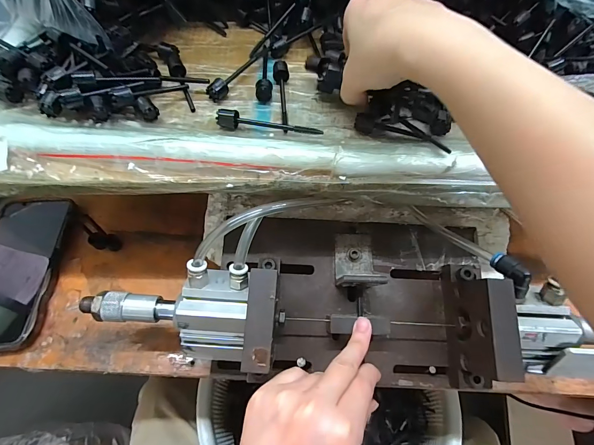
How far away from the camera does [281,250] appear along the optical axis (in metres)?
0.31

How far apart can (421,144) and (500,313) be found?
138 mm

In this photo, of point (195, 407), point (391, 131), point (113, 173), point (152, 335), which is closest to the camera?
point (113, 173)

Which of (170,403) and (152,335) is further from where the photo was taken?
(170,403)

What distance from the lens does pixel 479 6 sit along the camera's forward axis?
0.34 meters

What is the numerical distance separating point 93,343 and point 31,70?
0.24m

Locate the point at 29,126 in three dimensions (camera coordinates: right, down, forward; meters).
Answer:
(-0.204, -0.073, 0.245)

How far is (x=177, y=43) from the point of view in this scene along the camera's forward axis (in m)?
0.33

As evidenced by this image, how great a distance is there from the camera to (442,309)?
0.976 feet

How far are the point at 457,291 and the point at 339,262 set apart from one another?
0.10 meters

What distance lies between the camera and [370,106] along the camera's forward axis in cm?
28.8

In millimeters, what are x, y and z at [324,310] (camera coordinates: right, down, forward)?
(25, 81, 295)

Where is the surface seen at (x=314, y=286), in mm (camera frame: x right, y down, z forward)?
(17, 60, 301)

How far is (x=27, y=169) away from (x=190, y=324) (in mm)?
168

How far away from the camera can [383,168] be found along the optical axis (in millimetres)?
239

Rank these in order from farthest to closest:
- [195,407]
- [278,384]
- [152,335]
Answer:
[195,407] > [152,335] > [278,384]

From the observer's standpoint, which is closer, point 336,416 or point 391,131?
point 336,416

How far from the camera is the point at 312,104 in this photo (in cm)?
29.7

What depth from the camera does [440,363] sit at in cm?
28.8

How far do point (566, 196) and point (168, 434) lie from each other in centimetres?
48.6

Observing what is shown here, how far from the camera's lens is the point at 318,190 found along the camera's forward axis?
0.25 metres

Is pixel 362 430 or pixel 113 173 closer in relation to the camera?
pixel 362 430
